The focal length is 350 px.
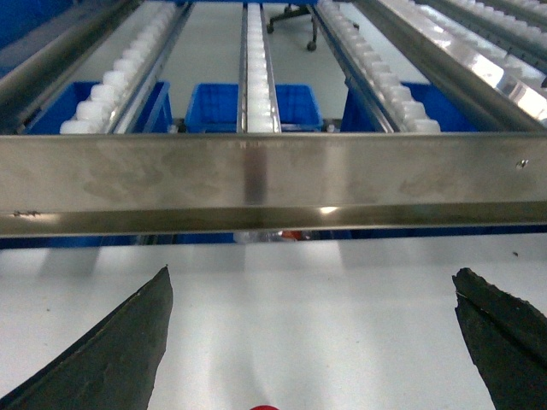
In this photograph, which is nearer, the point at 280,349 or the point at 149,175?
the point at 149,175

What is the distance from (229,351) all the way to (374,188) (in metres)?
0.191

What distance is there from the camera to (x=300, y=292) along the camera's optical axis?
351 mm

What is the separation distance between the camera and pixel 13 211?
0.260m

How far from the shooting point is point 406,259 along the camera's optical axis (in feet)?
1.259

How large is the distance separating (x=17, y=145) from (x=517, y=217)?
0.394 metres

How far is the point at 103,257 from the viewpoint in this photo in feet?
1.203

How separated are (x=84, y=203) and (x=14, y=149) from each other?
5.5cm

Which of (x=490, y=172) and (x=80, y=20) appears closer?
(x=490, y=172)

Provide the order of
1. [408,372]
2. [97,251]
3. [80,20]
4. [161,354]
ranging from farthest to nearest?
[80,20]
[97,251]
[408,372]
[161,354]

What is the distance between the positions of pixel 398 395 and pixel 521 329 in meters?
0.262

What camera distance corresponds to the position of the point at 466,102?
1.224ft

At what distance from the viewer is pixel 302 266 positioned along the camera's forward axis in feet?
1.217

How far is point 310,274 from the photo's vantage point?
0.365 metres

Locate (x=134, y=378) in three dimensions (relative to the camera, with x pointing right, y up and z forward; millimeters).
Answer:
(-34, -39, 82)

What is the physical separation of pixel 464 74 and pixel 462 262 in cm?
20.7

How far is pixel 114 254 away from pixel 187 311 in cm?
10.8

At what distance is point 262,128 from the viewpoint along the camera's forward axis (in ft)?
0.950

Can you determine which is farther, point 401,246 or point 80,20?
point 80,20

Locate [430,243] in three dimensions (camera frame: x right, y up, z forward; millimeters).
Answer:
(175, -33, 399)

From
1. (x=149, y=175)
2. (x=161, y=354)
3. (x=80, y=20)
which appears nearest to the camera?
(x=161, y=354)

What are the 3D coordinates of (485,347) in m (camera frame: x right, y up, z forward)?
(0.052, -0.033, 0.086)

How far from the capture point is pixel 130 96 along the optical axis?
1.209ft
